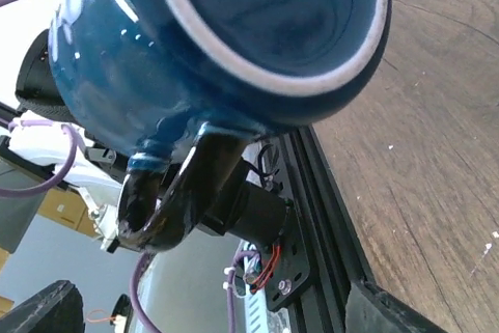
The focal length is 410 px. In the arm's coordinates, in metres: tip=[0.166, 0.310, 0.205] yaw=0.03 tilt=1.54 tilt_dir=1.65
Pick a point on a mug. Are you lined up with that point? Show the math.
Mug: pixel (212, 32)
Where the gripper would land if lowered straight down: below the picture
Error right in the picture ≈ 0.049 m
Error up in the picture ≈ 0.020 m
Picture right, in the arm's axes = (cos(yaw), sin(yaw)) = (cos(0.03), sin(0.03)) = (1.000, 0.030)
Picture up, in the arm's axes = (-sin(yaw), cos(yaw)) = (-0.030, 1.000)
Move = error right × picture right + error up × picture up = 0.049 × (1.000, 0.030) + 0.020 × (-0.030, 1.000) = (0.048, 0.021) m
New position = tip + move = (0.166, 0.310) + (0.048, 0.021) = (0.214, 0.331) m
Length of the move = √(0.048² + 0.021²) = 0.052 m
Lined up (within 0.02 m)? 0.052 ≥ 0.02, so no
